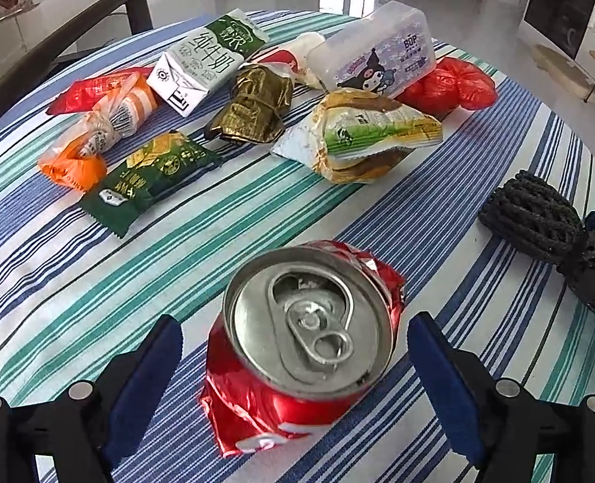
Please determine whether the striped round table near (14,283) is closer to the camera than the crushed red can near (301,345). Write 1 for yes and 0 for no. 0
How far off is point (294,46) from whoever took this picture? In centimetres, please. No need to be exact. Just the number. 28
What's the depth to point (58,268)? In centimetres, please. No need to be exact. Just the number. 17
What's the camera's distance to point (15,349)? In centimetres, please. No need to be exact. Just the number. 13
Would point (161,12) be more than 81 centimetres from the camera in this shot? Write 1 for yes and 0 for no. 1
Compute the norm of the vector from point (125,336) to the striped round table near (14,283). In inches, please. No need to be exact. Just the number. 4
